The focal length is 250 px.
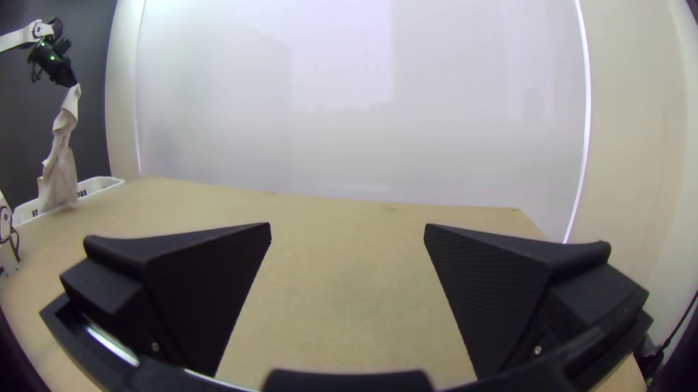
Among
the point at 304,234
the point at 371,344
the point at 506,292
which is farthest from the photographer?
the point at 304,234

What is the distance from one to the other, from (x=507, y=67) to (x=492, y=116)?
0.15 metres

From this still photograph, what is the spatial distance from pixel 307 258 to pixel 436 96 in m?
0.50

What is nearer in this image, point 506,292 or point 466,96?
point 506,292

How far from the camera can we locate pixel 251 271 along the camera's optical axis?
8.6cm

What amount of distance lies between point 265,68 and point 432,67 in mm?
489

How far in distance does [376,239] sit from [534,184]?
1.716 feet

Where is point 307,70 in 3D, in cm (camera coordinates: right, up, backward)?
(-12.0, 27.4, -66.6)

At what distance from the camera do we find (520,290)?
0.05 m

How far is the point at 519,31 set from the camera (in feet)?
1.62

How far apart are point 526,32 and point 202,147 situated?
1133 millimetres

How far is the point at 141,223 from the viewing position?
383mm

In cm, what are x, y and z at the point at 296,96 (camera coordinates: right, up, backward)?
(-15.3, 20.3, -69.0)

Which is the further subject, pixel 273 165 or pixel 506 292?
pixel 273 165

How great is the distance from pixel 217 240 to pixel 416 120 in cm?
61.6

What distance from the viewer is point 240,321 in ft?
0.68

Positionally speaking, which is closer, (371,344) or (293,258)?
(371,344)

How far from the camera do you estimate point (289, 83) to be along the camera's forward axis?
0.69 m

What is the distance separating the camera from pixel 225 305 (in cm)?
6.6

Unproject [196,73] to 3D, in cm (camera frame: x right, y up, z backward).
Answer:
(-57.1, 34.7, -76.0)

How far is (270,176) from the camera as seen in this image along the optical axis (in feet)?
2.51

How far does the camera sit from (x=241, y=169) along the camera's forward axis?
0.79 meters

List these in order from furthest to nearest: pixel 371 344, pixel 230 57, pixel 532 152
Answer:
pixel 230 57
pixel 532 152
pixel 371 344
